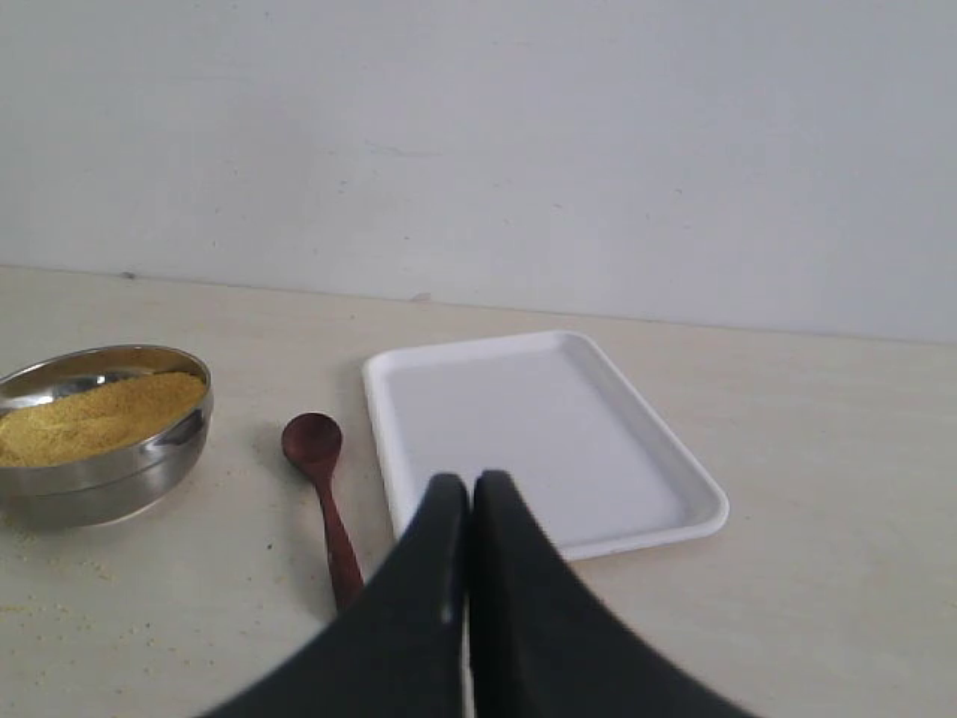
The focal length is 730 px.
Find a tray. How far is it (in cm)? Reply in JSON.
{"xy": [540, 407], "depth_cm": 55.9}
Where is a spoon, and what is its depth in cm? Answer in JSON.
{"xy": [310, 437], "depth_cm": 50.5}
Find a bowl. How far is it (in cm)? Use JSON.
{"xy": [105, 486], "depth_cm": 40.5}
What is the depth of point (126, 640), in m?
0.368
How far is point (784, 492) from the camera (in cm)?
47.0
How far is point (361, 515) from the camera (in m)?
0.450
